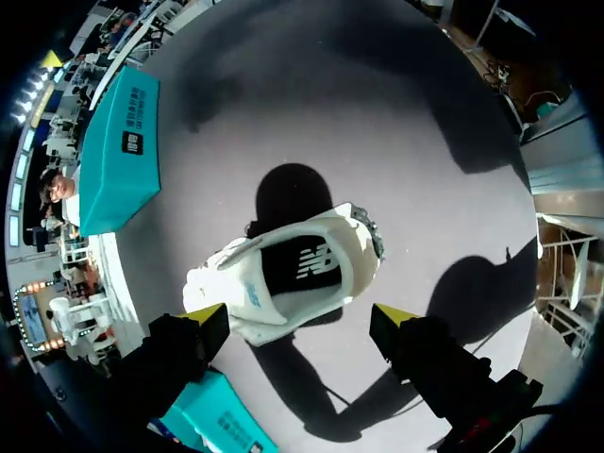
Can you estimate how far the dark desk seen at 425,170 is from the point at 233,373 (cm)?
48.0 centimetres.

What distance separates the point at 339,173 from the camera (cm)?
23.6 centimetres.

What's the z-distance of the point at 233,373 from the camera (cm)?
31.6 centimetres.

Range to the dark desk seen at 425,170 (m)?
0.204 metres.

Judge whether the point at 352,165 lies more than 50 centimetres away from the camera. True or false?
False.

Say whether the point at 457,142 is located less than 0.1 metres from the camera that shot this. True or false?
False.

